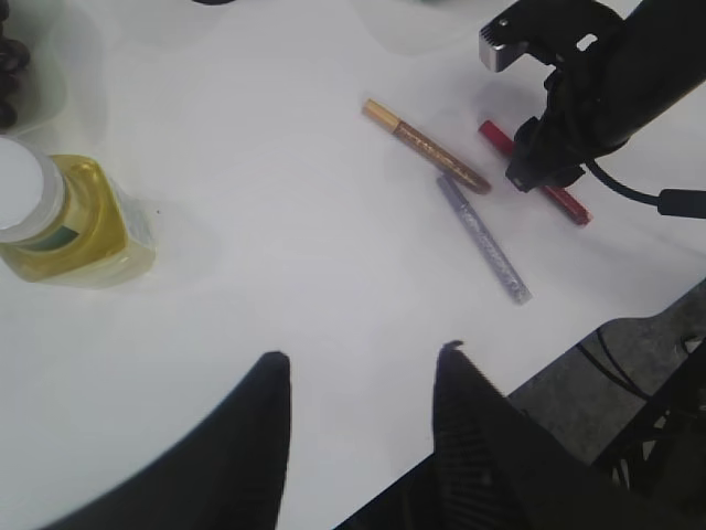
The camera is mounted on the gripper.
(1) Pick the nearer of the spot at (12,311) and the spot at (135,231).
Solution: The spot at (135,231).
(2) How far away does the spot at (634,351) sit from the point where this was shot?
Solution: 1258 millimeters.
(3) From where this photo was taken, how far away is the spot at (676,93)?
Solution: 277 millimeters.
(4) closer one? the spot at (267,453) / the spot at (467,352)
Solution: The spot at (267,453).
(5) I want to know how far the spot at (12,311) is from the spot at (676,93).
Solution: 437 millimeters.
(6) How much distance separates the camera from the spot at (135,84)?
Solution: 421 millimeters.
